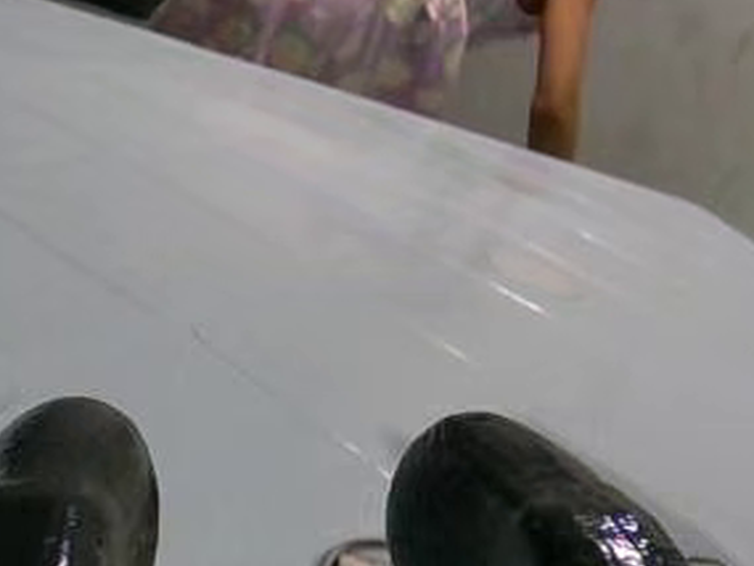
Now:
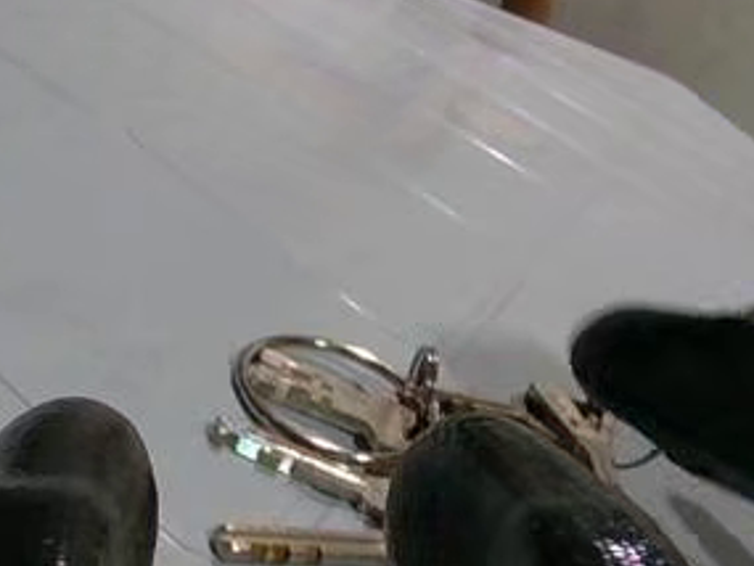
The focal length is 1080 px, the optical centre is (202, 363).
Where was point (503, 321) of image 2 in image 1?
hidden
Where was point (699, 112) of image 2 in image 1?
[725, 238]
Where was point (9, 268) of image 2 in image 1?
hidden
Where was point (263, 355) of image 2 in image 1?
[341, 563]
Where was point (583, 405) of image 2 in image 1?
out of view
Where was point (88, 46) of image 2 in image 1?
[141, 236]
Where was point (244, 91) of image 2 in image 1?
[290, 268]
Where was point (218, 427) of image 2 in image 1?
out of view
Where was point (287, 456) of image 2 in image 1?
out of view
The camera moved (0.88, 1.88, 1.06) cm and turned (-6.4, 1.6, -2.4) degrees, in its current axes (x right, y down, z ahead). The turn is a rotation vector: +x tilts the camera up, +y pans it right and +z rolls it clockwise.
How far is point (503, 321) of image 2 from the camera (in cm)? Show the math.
Same point in image 1: hidden, so can't triangulate
Estimated depth ~ 29.3 cm
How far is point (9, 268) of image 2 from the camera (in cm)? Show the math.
Same point in image 1: hidden, so can't triangulate
Estimated depth ~ 21.0 cm
